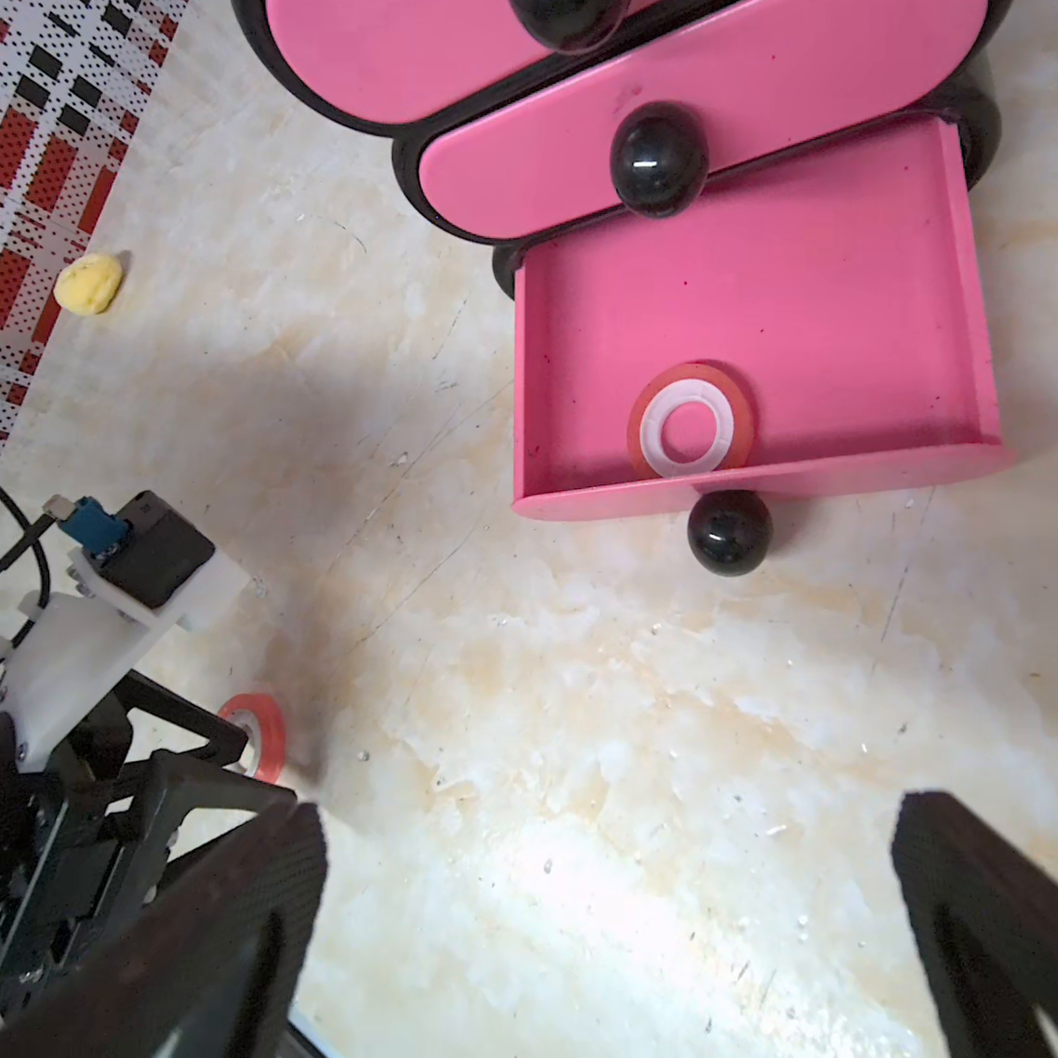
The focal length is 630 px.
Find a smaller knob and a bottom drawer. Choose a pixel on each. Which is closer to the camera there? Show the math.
Smaller knob: pixel (654, 161), depth ≈ 18.7 cm
Bottom drawer: pixel (809, 281), depth ≈ 25.7 cm
Comparison: 18.7 < 25.7
Closer: smaller knob
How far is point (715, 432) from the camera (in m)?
0.261
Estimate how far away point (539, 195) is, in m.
0.222
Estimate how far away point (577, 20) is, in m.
0.144
